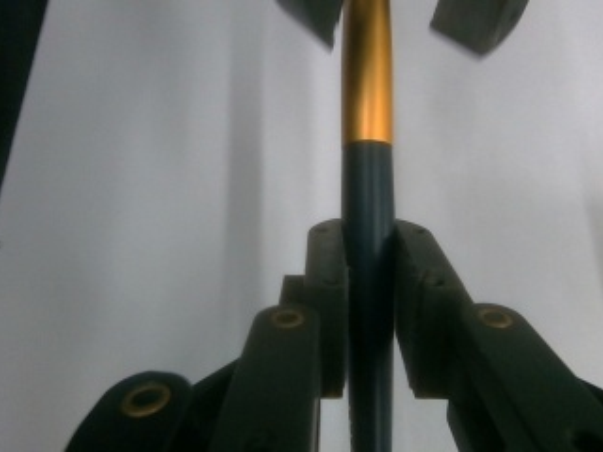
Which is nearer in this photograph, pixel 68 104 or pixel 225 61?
pixel 68 104

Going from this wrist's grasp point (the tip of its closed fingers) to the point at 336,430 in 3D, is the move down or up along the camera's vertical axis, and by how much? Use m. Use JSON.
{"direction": "down", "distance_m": 0.063}

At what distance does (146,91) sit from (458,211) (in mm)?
143

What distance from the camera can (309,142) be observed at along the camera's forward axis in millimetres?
176

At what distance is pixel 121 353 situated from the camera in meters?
0.136

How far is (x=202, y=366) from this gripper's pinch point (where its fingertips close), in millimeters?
70

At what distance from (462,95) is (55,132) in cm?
18.4

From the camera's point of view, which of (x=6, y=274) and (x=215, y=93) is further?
(x=215, y=93)

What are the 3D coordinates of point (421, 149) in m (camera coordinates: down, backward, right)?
(-0.036, -0.191, 0.057)

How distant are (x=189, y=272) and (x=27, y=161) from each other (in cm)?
6.6

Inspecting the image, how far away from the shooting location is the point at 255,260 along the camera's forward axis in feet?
0.510

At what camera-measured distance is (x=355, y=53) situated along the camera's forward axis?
0.090 metres

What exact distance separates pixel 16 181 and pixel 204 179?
0.061 m

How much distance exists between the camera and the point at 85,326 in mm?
135

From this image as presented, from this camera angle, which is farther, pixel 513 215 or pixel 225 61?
pixel 513 215

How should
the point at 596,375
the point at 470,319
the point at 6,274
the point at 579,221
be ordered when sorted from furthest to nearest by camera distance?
the point at 579,221 > the point at 596,375 > the point at 6,274 > the point at 470,319

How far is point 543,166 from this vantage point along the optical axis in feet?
0.691

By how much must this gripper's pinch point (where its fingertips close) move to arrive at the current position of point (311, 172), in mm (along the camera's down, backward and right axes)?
(-29, -60, -11)

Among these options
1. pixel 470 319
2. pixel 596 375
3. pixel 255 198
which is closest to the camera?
pixel 470 319

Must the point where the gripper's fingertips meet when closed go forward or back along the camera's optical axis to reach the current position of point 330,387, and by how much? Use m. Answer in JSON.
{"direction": "back", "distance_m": 0.036}

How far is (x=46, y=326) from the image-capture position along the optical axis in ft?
0.434

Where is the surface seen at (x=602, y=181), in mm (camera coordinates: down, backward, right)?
(-25, -220, 170)

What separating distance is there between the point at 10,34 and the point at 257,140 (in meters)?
0.094

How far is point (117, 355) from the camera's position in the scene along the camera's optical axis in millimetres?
135

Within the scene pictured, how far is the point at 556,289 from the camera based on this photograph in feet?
0.627

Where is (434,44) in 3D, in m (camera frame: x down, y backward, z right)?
(-0.097, -0.212, 0.071)

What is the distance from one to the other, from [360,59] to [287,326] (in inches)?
2.36
